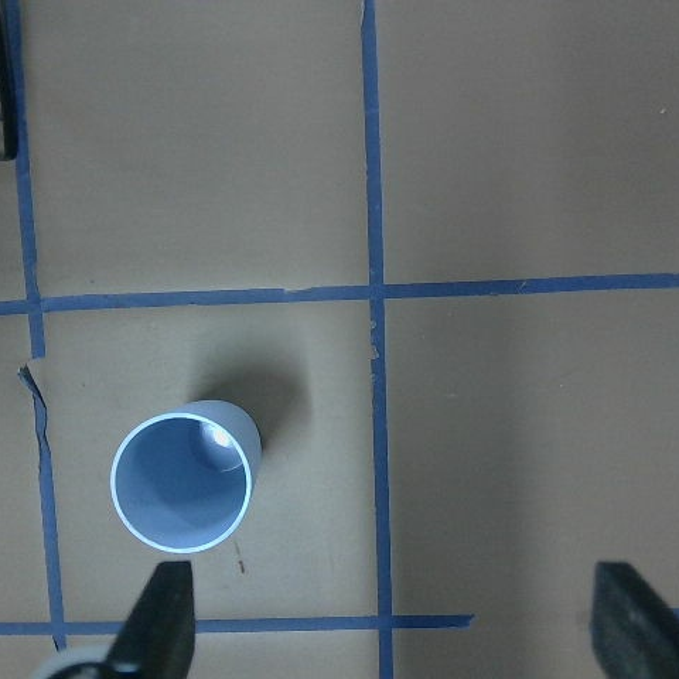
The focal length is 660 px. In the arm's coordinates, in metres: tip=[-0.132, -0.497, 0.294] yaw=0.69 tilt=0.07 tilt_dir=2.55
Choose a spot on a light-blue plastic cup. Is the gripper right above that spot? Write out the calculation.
Light-blue plastic cup: pixel (184, 470)
Spot straight below the gripper: (367, 403)
Offset right in the picture ≈ -0.127 m
Offset up in the picture ≈ -0.042 m
Picture right, in the arm's axes = (cos(yaw), sin(yaw)) = (cos(0.69), sin(0.69)) = (0.771, 0.637)
Picture up, in the arm's axes = (-sin(yaw), cos(yaw)) = (-0.637, 0.771)
Move = offset right · picture right + offset up · picture up = -0.127 · (0.771, 0.637) + (-0.042) · (-0.637, 0.771) = (-0.071, -0.113) m
New position = tip + move = (-0.132, -0.497) + (-0.071, -0.113) = (-0.203, -0.610) m
Length of the move = √((-0.071)² + (-0.113)²) = 0.133 m
Lined up (within 0.02 m)? 0.133 ≥ 0.02, so no
